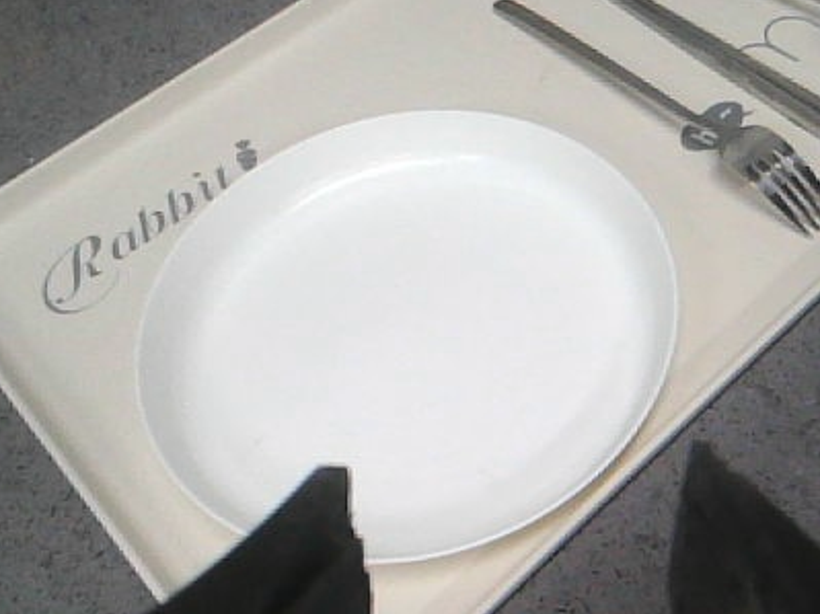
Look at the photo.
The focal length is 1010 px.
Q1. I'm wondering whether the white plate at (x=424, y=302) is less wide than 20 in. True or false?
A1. True.

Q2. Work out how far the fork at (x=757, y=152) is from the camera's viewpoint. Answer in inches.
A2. 14.7 in.

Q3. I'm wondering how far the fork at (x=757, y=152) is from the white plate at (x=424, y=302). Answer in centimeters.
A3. 13.4 cm.

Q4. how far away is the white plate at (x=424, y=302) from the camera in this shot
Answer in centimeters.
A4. 36.5 cm.

